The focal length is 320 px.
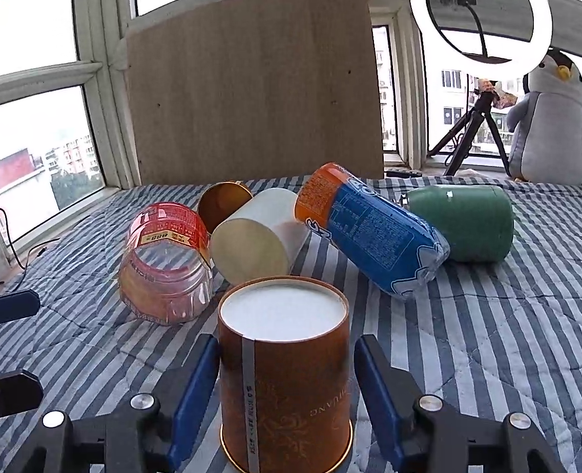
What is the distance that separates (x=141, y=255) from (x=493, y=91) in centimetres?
58.1

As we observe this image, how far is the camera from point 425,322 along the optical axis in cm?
21.9

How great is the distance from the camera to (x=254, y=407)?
0.108 meters

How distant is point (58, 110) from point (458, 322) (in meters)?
0.895

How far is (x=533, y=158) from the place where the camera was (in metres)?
0.464

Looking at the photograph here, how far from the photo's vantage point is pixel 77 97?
2.096ft

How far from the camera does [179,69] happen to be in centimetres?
58.5

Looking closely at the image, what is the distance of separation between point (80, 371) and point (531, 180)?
72.8cm

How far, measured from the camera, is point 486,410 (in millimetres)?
138

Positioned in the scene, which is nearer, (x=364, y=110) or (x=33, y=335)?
(x=33, y=335)

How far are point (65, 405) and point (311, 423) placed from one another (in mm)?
192

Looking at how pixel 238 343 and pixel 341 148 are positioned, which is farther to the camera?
pixel 341 148

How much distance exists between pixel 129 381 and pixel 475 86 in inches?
25.37

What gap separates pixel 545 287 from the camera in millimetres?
222

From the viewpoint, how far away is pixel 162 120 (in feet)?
2.092

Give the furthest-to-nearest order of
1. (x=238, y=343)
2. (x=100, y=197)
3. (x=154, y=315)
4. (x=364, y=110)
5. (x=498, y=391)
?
(x=100, y=197) > (x=364, y=110) > (x=154, y=315) > (x=498, y=391) > (x=238, y=343)

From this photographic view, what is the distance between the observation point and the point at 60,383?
0.614 feet

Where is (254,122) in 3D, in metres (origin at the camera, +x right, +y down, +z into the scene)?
(-0.070, -0.224, 0.589)

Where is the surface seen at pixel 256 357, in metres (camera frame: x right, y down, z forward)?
(-0.012, 0.042, 0.103)

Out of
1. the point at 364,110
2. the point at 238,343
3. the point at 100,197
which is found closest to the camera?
the point at 238,343

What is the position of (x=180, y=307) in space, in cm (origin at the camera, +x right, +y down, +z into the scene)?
(-9.1, 5.8, 24.5)

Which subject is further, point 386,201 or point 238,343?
point 386,201

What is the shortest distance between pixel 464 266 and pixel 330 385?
0.741 ft
